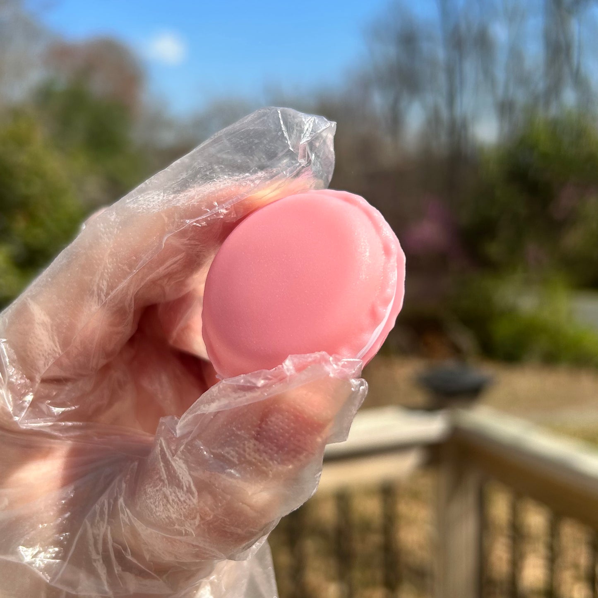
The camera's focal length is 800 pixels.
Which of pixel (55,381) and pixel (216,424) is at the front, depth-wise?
pixel (216,424)
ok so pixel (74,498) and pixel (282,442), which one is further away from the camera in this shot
pixel (74,498)
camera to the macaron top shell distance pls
around 159 millimetres
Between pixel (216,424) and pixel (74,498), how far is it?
around 42 millimetres
